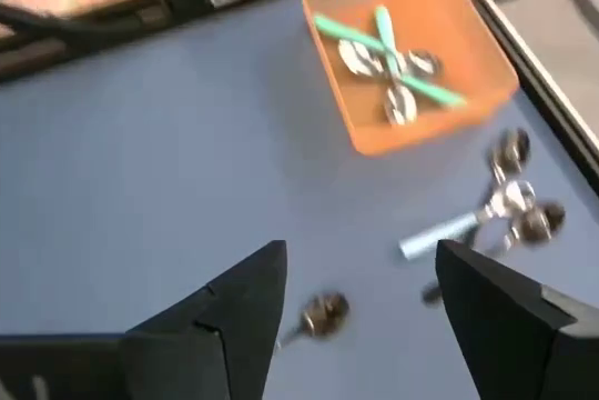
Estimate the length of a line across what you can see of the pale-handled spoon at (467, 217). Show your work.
True size: about 16.1 cm
Endpoints: (399, 247), (533, 189)
Apparent size = sqrt((533 - 399)^2 + (247 - 189)^2) = 146 px
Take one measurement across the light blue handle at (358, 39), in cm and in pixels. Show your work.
True size: about 10.5 cm
Endpoints: (314, 20), (386, 51)
Apparent size = sqrt((386 - 314)^2 + (51 - 20)^2) = 78 px
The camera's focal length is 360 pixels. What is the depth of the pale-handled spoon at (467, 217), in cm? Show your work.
Depth = focal length * true size / apparent size = 360 * 16.1 / 146 = 39.7 cm
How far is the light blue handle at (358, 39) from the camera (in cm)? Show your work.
Depth = focal length * true size / apparent size = 360 * 10.5 / 78 = 48.5 cm
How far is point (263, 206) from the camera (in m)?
0.412
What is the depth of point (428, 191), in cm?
40.8
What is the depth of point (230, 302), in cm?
6.7
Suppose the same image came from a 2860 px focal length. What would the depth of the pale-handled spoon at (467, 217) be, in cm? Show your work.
Depth = focal length * true size / apparent size = 2860 * 16.1 / 146 = 315.4 cm
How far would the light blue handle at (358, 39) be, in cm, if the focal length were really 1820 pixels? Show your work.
Depth = focal length * true size / apparent size = 1820 * 10.5 / 78 = 245.0 cm
